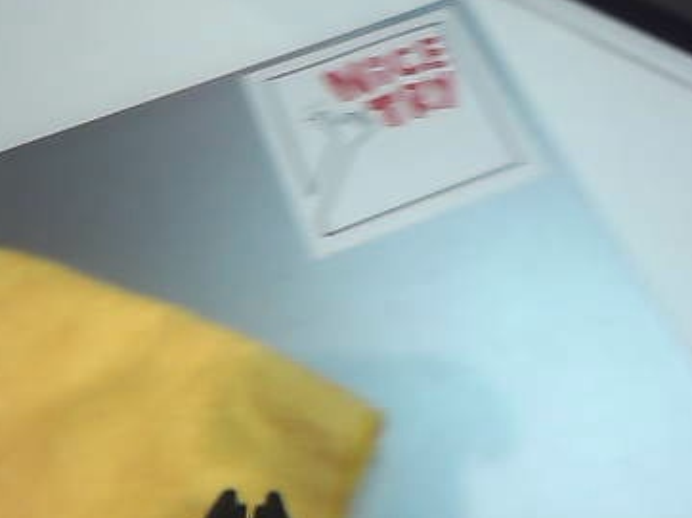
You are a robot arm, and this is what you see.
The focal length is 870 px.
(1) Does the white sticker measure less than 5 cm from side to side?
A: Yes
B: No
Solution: B: No
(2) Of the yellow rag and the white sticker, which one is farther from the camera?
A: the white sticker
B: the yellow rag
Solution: A: the white sticker
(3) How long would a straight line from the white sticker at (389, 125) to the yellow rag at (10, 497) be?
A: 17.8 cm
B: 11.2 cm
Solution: A: 17.8 cm
